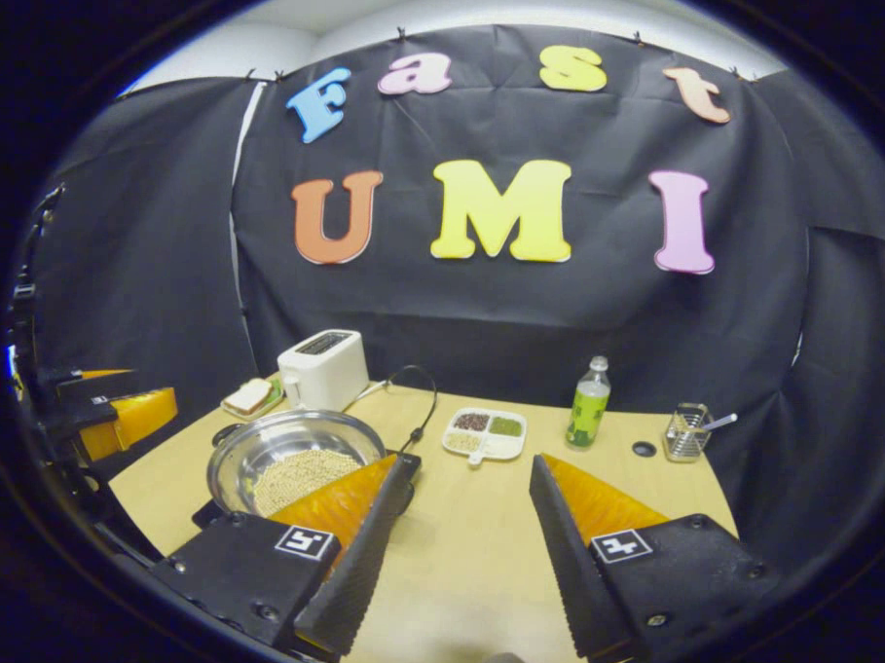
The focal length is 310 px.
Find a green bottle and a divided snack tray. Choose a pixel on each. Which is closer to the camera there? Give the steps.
Green bottle: at (594, 385), depth ≈ 49.8 cm
Divided snack tray: at (486, 433), depth ≈ 57.4 cm
Depths: 49.8 < 57.4
Closer to the camera: green bottle
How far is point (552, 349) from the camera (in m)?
0.78
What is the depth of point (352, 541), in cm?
7.2
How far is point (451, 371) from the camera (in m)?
0.85
